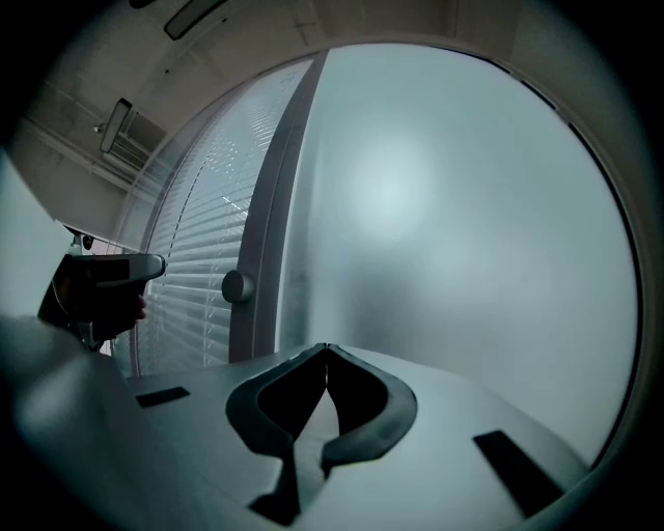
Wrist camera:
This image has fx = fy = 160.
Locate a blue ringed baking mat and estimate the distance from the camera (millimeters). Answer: I can't tell, because I don't see any blue ringed baking mat.
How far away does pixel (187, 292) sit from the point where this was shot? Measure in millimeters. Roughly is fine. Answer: Close to 207 mm.
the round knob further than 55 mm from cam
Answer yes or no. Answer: Yes
